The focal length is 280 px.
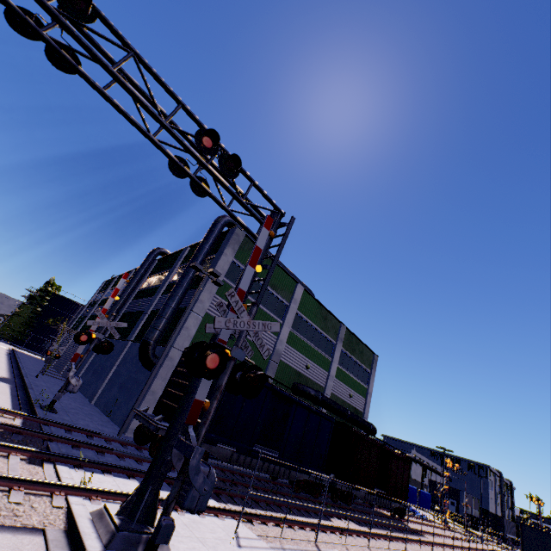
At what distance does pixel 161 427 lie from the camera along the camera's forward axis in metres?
11.2

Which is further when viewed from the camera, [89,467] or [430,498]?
[430,498]

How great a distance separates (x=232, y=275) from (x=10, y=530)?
16779mm

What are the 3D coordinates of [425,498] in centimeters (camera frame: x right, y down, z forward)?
(2113, 3142, 3875)

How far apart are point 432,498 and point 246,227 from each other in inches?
3743

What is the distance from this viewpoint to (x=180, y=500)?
4949 mm

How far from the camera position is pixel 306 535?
33.9 ft

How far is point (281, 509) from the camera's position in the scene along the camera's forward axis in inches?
496

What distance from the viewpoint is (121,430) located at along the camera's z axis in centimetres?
1373

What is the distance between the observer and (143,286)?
3103cm

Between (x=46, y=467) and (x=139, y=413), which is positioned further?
(x=139, y=413)

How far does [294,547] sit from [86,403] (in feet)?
57.4

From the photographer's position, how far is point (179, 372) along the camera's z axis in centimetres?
1423

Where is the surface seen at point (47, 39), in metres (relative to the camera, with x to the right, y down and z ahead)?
(-4.91, -5.09, 5.94)

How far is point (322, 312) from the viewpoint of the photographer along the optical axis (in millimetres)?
28031

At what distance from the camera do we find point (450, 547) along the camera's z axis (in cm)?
2105

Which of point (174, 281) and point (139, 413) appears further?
point (174, 281)

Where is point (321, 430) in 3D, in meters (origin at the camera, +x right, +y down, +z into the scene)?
(3.00, 10.13, 17.95)

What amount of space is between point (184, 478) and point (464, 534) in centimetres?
5221

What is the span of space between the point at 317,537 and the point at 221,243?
59.5ft

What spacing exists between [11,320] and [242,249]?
59.4 meters

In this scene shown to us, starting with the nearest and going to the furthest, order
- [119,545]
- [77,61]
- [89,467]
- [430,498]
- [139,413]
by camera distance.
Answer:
[119,545] < [77,61] < [89,467] < [139,413] < [430,498]

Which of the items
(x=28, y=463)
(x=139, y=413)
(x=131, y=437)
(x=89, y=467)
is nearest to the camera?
(x=28, y=463)
